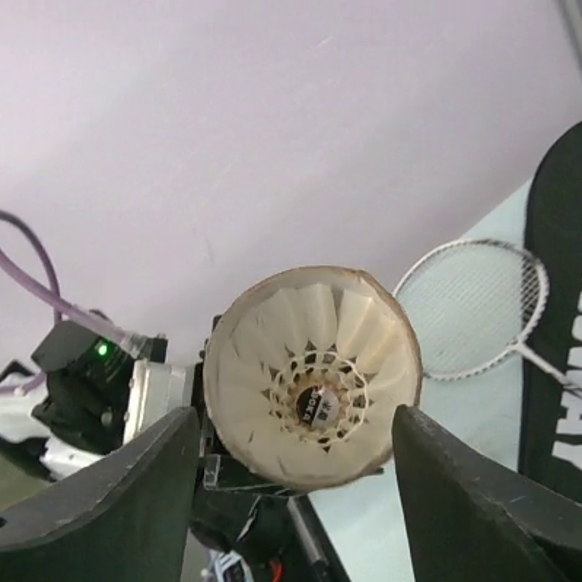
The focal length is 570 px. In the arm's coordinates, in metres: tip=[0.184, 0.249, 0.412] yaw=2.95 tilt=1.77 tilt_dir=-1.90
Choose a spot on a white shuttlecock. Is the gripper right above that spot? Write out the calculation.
White shuttlecock: pixel (311, 368)
Going straight down, the gripper lands at: (341, 468)
Error right in the image ≈ 0.000 m
Error up in the image ≈ 0.030 m
Image right, in the arm's axes = (cos(yaw), sin(yaw)) = (cos(2.95), sin(2.95)) = (-0.982, 0.190)
Image up, in the arm's axes = (-sin(yaw), cos(yaw)) = (-0.190, -0.982)
Move = error right * image right + error up * image up = 0.000 * (-0.982, 0.190) + 0.030 * (-0.190, -0.982) = (-0.006, -0.029) m
New position = tip + move = (0.184, 0.249) + (-0.006, -0.029) = (0.178, 0.220) m
Distance to move = sqrt((-0.006)^2 + (-0.029)^2) = 0.030 m
Lined up (within 0.02 m)? 0.030 >= 0.02, so no
